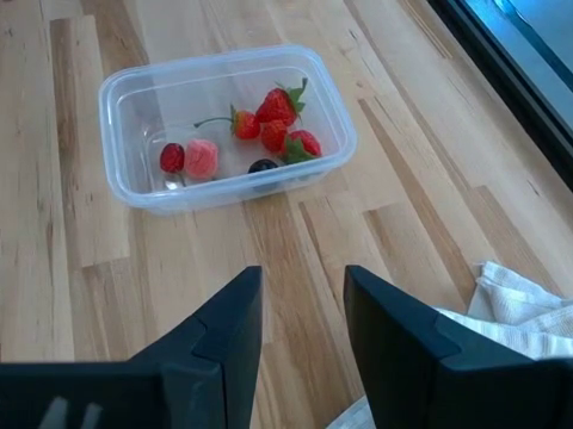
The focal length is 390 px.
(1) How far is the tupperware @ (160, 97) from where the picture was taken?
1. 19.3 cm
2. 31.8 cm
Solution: 2
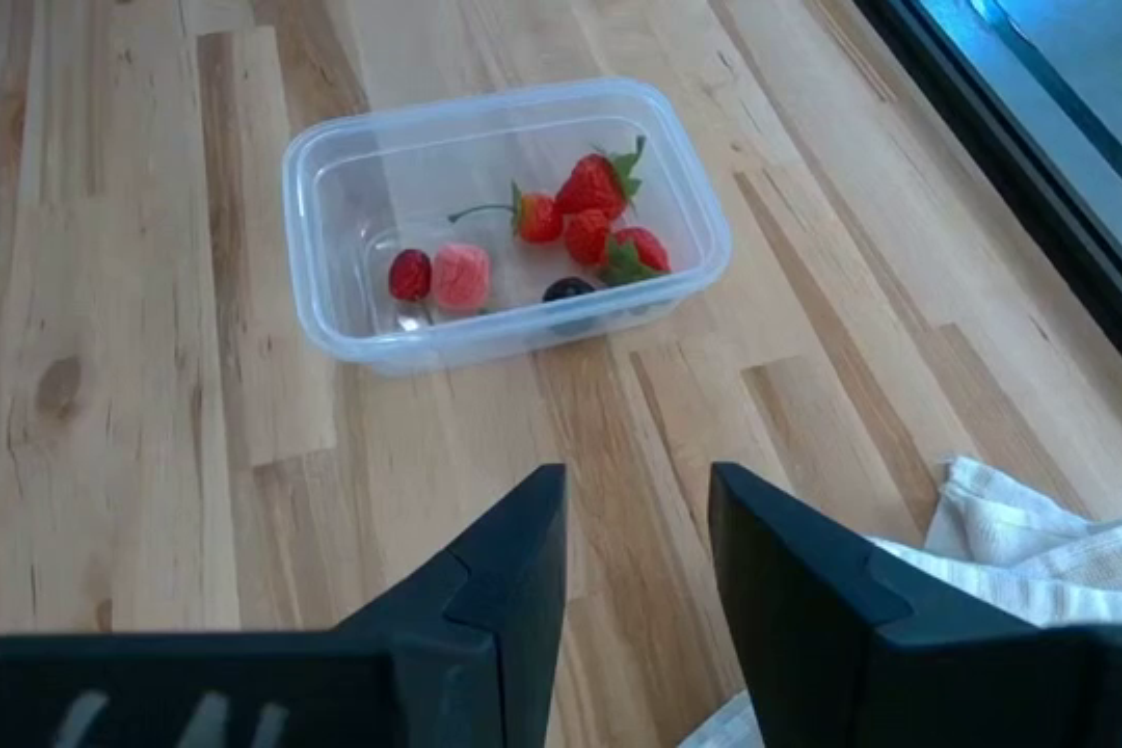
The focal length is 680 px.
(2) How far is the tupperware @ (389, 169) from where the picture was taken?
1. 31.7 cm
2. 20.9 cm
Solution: 1
